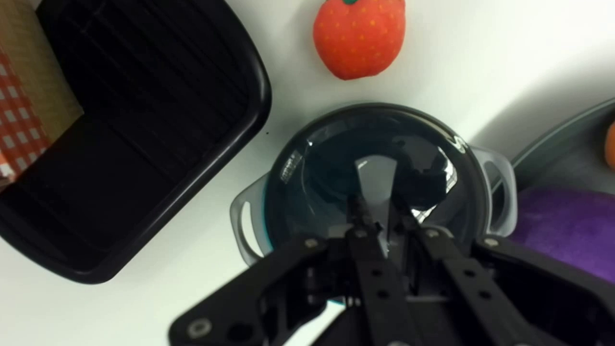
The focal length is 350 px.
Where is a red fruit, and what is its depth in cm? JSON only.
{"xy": [359, 25], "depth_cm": 18.6}
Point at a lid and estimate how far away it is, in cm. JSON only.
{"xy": [376, 150], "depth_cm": 17.7}
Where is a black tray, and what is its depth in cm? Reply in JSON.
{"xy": [159, 58], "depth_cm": 24.5}
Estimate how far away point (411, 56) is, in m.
0.231
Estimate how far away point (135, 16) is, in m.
0.237
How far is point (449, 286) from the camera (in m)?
0.095
